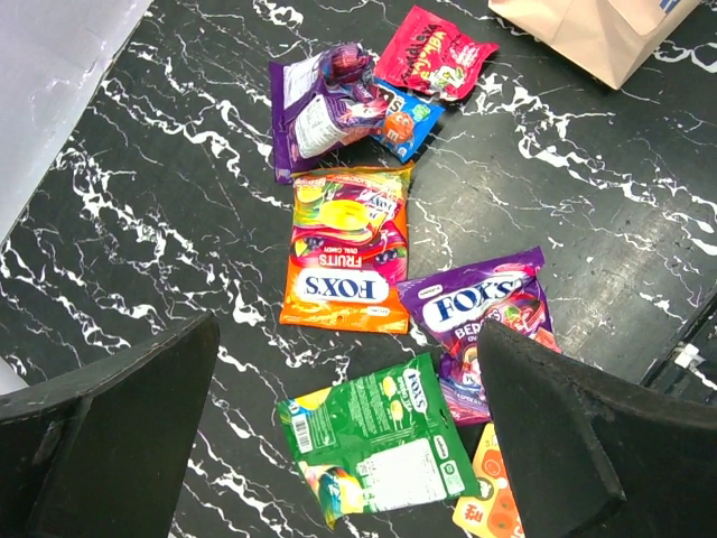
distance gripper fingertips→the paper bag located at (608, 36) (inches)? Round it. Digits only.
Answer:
15
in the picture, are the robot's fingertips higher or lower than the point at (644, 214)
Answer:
lower
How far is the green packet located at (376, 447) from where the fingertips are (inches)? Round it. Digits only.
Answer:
12
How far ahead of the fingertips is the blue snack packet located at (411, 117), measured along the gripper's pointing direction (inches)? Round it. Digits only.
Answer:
13
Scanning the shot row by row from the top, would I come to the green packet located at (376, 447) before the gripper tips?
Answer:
no
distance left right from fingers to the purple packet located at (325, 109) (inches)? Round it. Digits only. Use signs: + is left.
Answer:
1
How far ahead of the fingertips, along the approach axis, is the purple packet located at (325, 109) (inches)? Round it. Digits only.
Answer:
11
